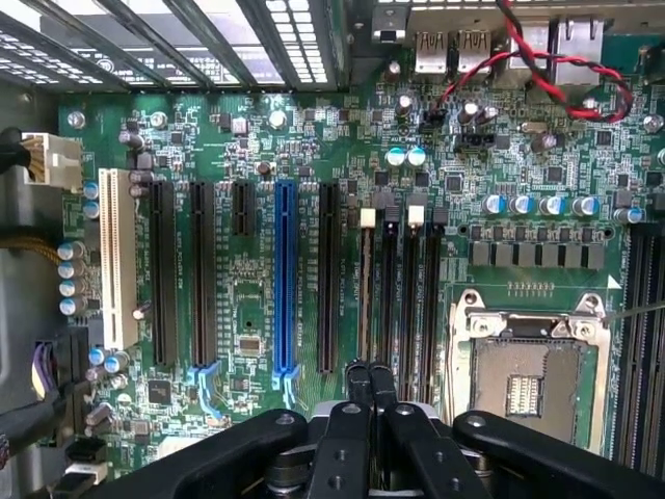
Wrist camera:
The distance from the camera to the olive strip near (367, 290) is 7.7 inches.
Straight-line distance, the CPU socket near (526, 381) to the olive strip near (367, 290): 3.5 inches.
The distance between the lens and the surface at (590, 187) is 7.4 inches.
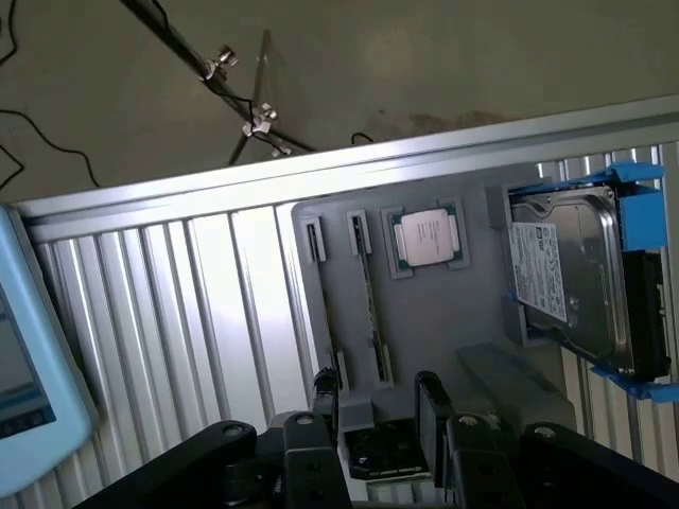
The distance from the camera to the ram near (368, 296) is 13.3 inches.
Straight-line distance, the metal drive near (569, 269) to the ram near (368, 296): 5.9 inches.
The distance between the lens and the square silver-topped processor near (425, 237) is 13.1 inches.
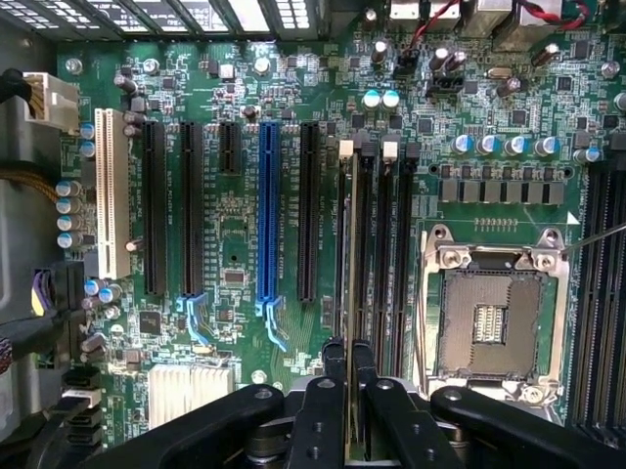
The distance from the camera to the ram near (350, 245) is 7.7 inches.
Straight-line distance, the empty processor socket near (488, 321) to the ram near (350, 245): 3.3 inches.
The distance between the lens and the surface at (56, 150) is 8.0 inches.
